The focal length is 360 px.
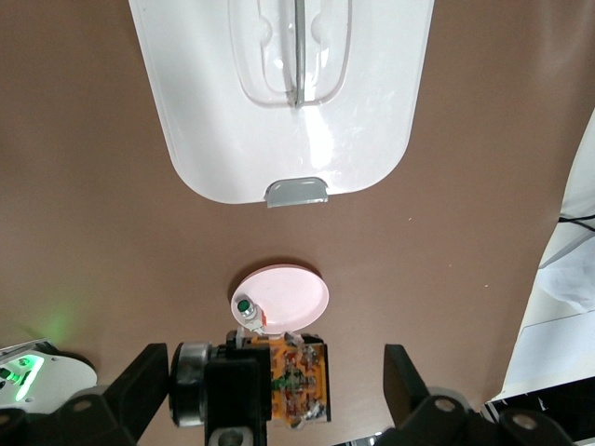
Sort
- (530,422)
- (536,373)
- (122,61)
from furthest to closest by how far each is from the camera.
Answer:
(536,373), (122,61), (530,422)

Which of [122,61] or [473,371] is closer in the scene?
[122,61]

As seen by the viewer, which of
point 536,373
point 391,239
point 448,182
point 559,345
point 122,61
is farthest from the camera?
point 536,373

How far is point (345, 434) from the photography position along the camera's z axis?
109.1 centimetres

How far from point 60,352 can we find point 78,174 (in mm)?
405

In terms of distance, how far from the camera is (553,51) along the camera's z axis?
48.1cm

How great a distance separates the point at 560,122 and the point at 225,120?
0.521 meters

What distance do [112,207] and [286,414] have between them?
477 mm

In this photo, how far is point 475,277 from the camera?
737mm

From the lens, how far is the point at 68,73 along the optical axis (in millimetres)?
418

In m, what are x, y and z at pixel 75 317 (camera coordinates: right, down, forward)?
(-0.396, 0.170, 0.640)

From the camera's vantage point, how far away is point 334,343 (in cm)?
79.8

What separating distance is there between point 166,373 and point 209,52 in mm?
244

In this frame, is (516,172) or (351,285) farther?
(351,285)

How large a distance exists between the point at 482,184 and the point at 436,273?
0.664ft

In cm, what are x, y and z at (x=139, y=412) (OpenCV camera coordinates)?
(-5.4, 6.5, 12.3)

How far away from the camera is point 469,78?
0.486m

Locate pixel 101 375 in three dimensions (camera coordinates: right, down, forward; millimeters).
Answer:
(-409, 320, 747)

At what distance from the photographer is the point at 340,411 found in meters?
0.995

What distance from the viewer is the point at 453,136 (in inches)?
21.04

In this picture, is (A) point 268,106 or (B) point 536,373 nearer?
(A) point 268,106

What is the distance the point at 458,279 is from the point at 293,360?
0.679m

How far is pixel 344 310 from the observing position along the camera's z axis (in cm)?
73.7
